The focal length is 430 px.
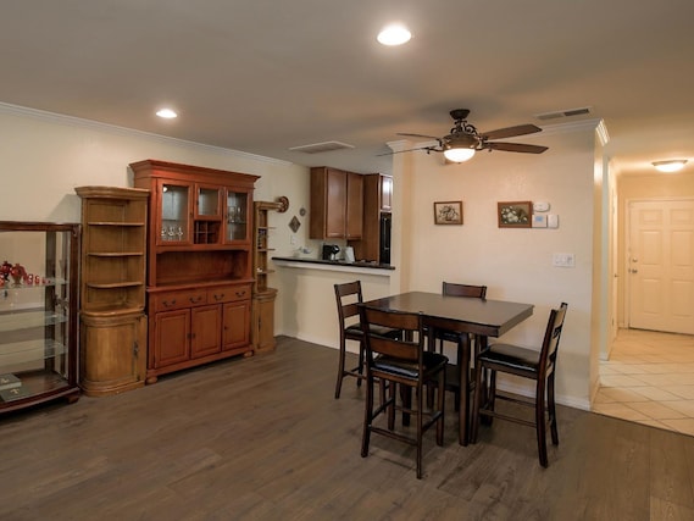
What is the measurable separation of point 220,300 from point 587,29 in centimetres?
385

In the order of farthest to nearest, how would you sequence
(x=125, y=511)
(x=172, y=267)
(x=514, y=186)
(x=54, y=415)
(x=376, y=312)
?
1. (x=172, y=267)
2. (x=514, y=186)
3. (x=54, y=415)
4. (x=376, y=312)
5. (x=125, y=511)

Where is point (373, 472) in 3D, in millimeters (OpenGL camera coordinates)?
(160, -1261, -2571)

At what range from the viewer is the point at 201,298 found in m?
4.40

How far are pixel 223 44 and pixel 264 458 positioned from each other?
7.96ft

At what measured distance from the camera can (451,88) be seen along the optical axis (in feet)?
9.41

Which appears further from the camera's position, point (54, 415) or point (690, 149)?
point (690, 149)

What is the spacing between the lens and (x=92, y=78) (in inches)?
112

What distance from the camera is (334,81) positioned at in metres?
2.79

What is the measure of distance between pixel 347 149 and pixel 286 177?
1297 millimetres

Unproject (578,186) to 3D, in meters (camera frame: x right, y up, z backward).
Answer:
(1.93, 0.62, -3.59)

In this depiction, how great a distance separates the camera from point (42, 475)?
8.17 ft

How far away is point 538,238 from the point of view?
3813 millimetres

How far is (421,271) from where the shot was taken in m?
4.54

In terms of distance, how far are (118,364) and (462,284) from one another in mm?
3155

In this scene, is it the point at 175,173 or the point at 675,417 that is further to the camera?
the point at 175,173

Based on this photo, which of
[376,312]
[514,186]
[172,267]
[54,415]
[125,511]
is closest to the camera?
[125,511]

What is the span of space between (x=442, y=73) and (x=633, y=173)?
513 centimetres

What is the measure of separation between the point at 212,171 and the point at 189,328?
161 centimetres

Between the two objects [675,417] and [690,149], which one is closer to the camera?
[675,417]

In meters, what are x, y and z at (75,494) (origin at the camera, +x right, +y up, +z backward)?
(-1.44, -1.24, -2.31)

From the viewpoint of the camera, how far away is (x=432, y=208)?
4436 mm

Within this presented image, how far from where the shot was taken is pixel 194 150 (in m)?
4.81
